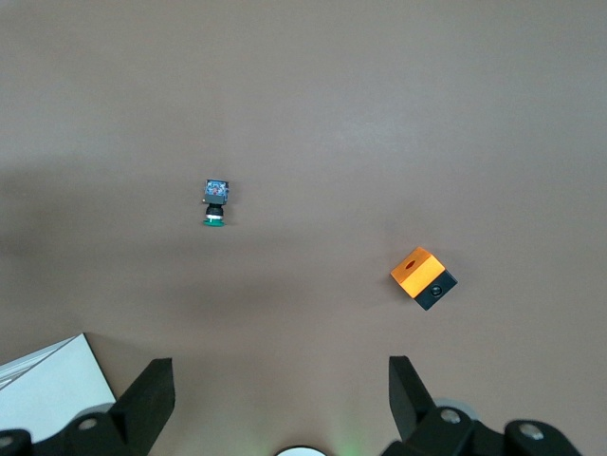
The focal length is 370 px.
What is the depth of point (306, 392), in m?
0.709
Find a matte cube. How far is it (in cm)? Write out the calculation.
Position in the image: (422, 275)
Edges: (406, 258), (440, 296)
Apparent span = √((440 − 406)² + (296 − 258)²) = 51 px
True span ≈ 8.8 cm
Distance from the camera = focal length × true span ÷ apparent span = 370 × 8.8 ÷ 51 = 63.8 cm
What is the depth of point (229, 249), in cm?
66.7
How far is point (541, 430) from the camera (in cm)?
9.4
